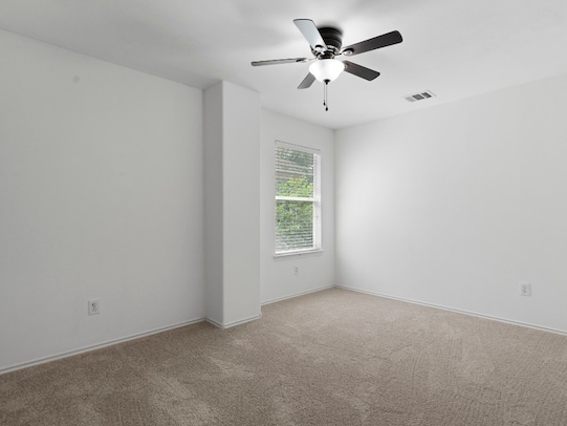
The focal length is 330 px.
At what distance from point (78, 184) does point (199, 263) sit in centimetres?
141

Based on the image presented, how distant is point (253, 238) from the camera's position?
373 cm

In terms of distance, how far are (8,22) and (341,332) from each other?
3.74 metres

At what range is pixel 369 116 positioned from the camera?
14.9ft

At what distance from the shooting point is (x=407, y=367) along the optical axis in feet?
8.22

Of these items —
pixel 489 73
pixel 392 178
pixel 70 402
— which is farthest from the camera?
pixel 392 178

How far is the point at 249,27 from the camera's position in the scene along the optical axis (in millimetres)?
2400

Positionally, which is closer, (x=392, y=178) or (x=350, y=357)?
(x=350, y=357)

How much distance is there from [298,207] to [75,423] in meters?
3.42

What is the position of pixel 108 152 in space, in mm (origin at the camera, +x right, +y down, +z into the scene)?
(-1590, -551, 3040)

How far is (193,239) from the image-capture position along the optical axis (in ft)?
11.9

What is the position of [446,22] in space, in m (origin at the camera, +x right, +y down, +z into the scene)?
(1.17, -1.37, 2.27)

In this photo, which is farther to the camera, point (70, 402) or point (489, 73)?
point (489, 73)

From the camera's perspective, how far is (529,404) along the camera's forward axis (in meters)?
2.00

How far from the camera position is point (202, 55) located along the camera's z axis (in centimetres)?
286

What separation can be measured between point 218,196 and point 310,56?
1666 mm

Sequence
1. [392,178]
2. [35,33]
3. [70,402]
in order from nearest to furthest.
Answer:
[70,402], [35,33], [392,178]

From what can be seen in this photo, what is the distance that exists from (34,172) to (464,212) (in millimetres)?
4305

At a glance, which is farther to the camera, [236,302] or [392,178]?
[392,178]

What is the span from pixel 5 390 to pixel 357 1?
3.48 meters

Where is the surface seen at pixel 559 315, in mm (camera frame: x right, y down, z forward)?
(2729, 1011, 3121)

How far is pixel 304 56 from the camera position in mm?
2844

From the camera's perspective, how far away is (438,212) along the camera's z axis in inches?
159
